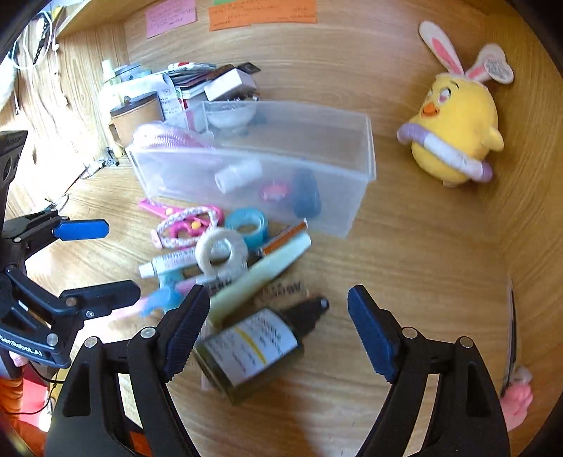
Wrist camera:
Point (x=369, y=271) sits 6.8 in from the camera.
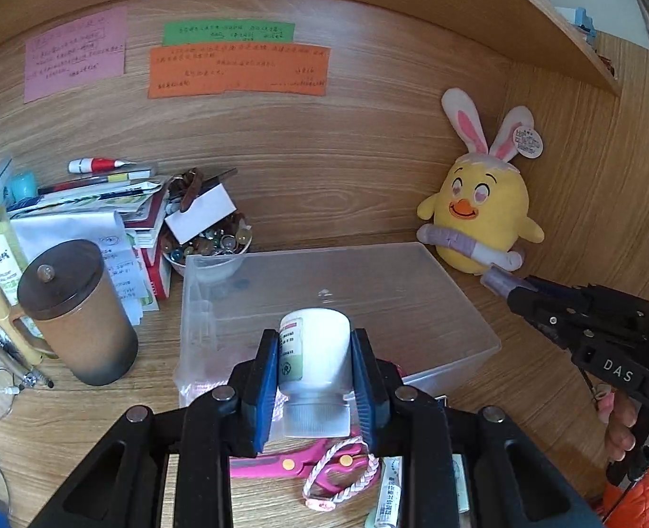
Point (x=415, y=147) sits 15.8 in from the camera.
